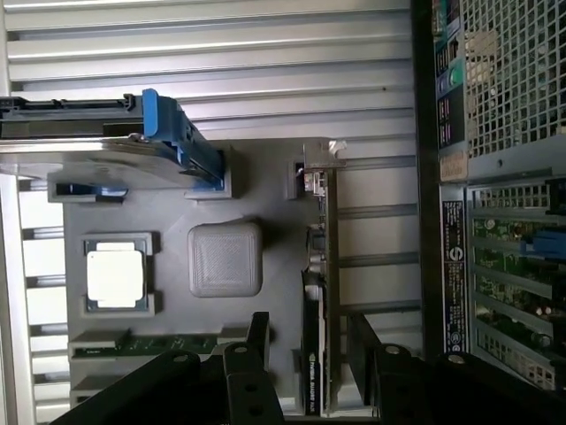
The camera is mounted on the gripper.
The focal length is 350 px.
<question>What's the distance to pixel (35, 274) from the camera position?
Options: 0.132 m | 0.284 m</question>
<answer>0.284 m</answer>
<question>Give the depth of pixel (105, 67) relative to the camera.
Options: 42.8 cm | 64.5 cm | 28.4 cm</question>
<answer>28.4 cm</answer>
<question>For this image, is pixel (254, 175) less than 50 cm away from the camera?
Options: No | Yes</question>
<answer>Yes</answer>
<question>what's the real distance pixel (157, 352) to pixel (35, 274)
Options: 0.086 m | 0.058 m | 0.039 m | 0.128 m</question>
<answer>0.128 m</answer>
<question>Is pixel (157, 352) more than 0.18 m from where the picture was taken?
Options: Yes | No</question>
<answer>Yes</answer>
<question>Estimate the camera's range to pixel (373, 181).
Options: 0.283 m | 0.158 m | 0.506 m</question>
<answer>0.283 m</answer>
